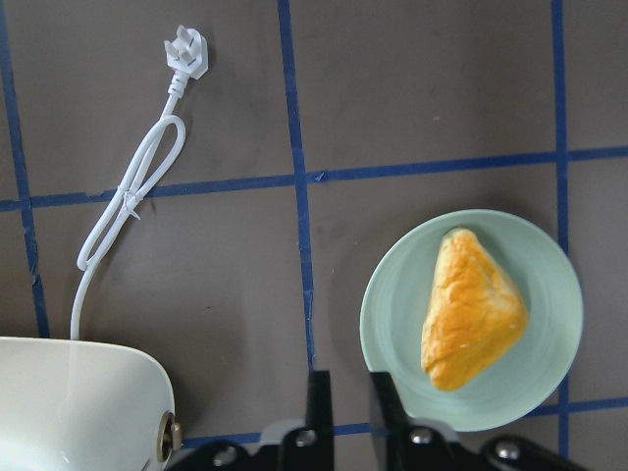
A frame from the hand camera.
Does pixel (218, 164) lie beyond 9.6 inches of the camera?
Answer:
yes
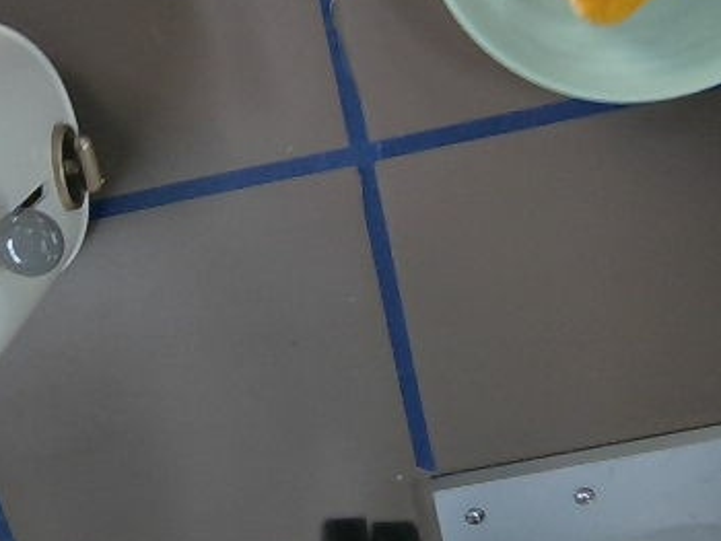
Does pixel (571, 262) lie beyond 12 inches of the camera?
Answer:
yes
